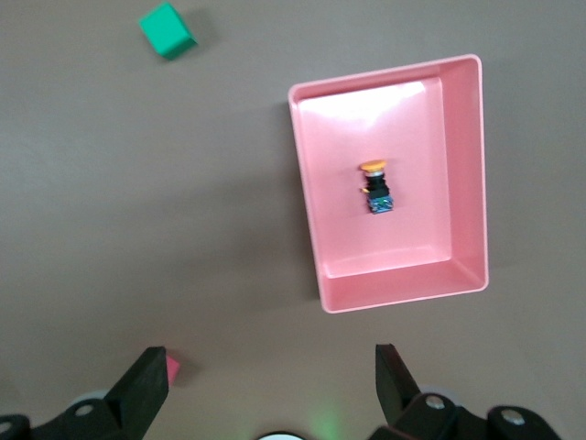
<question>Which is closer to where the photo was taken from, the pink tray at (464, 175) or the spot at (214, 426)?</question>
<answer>The pink tray at (464, 175).</answer>
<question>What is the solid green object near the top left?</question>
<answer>It is a small green block shaped like a cube.</answer>
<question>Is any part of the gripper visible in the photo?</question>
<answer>Yes, its black fingers can be seen along the bottom edge.</answer>
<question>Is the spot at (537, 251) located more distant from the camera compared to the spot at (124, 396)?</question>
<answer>Yes.</answer>
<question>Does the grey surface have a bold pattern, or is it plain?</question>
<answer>The grey surface is plain, with only shadows and soft patches of light on it.</answer>
